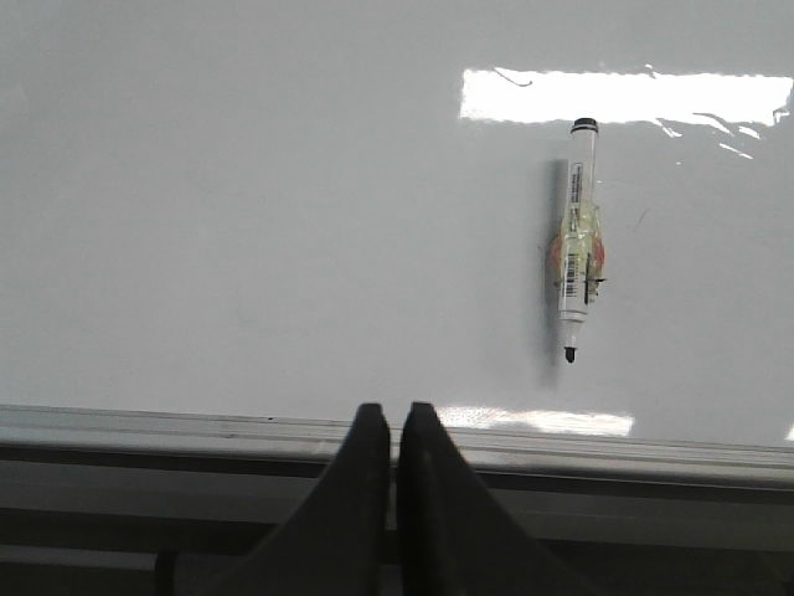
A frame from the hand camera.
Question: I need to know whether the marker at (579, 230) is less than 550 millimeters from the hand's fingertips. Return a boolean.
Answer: true

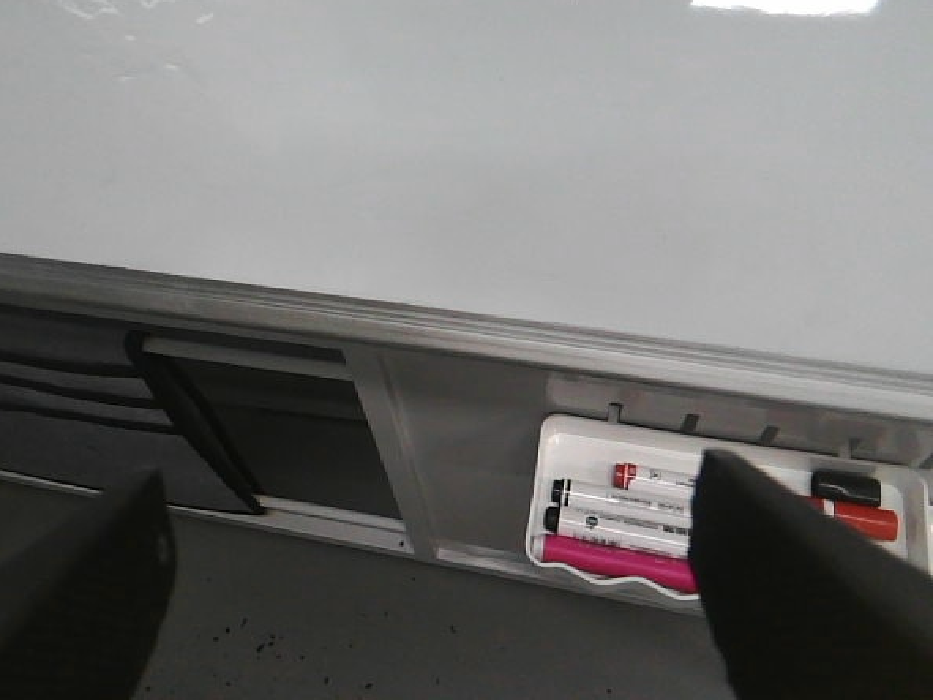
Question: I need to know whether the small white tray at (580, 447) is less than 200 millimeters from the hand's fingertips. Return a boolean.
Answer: false

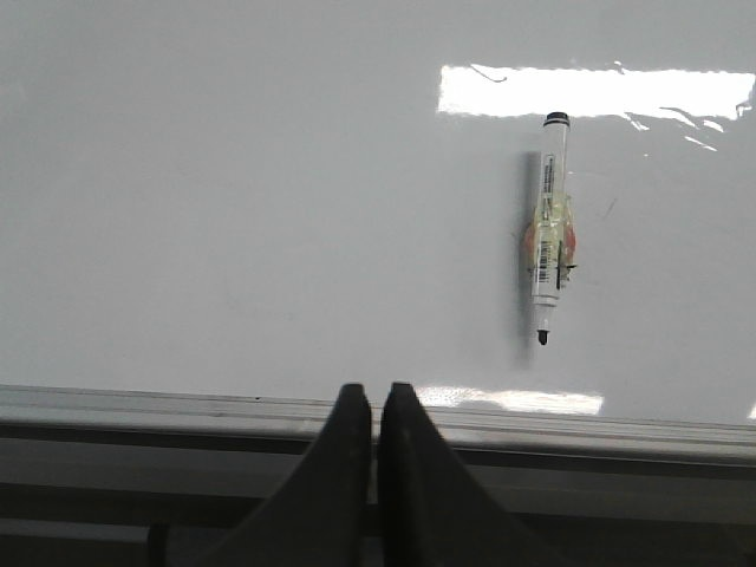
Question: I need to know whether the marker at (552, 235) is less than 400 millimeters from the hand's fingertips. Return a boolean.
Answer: true

